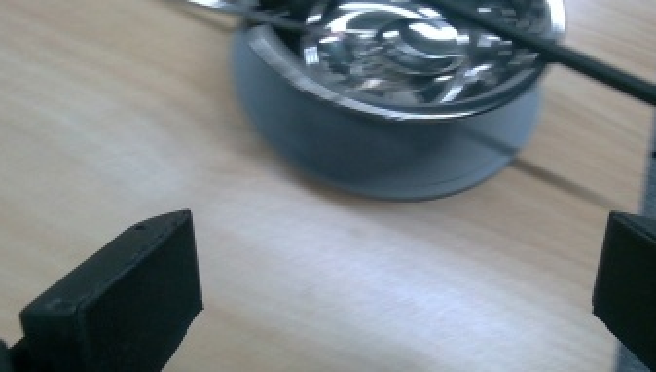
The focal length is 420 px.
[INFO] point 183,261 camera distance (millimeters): 81
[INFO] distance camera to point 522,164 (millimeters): 198
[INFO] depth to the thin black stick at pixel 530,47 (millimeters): 160
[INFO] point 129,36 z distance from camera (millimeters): 221
